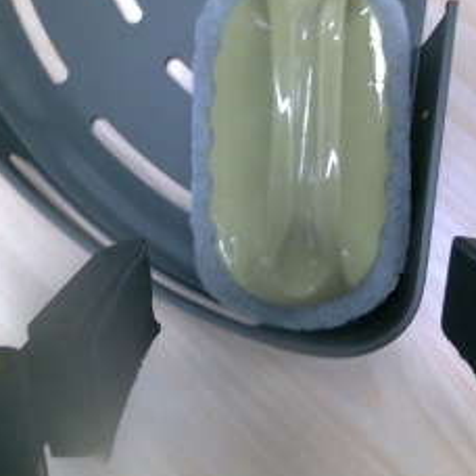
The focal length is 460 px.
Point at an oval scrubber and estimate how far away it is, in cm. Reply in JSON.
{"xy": [299, 117], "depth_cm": 14.3}
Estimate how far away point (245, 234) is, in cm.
15.1
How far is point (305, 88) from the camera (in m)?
0.143
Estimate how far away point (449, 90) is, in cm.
18.7
